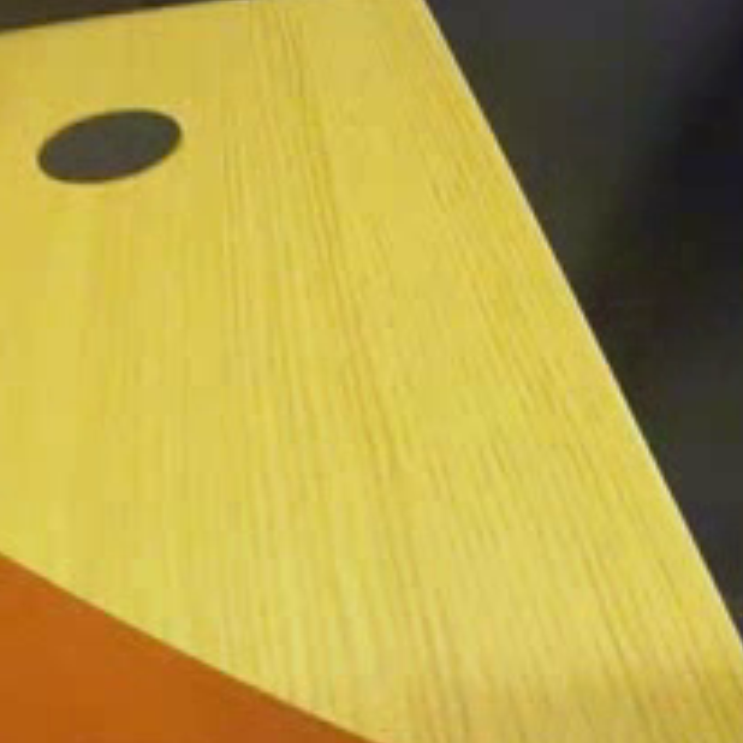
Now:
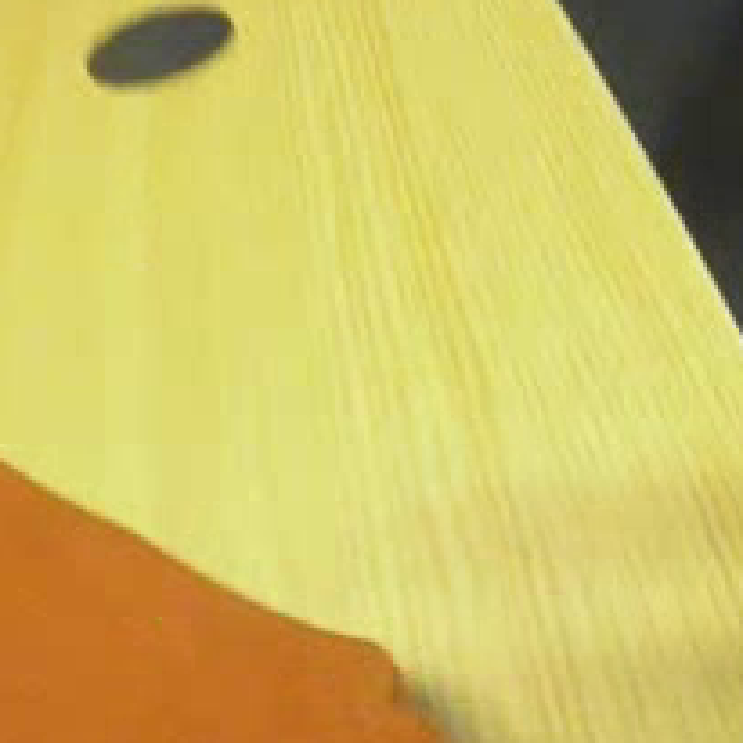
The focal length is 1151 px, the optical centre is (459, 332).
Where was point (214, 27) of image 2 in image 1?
[162, 132]
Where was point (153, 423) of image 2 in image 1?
[78, 495]
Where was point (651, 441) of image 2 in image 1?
[555, 536]
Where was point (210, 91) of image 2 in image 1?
[154, 193]
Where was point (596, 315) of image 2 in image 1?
[507, 413]
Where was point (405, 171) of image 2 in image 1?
[334, 274]
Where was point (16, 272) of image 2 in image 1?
out of view
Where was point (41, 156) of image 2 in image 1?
out of view
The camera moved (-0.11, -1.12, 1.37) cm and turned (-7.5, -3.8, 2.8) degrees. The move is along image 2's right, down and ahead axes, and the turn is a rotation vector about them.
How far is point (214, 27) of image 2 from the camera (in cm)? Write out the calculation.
Same point in image 1: (162, 132)
Lens distortion: too large to triangulate
Depth by eye ≈ 40.2 cm
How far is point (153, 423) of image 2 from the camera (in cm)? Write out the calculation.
Same point in image 1: (78, 495)
Lens distortion: too large to triangulate
Depth by eye ≈ 26.2 cm
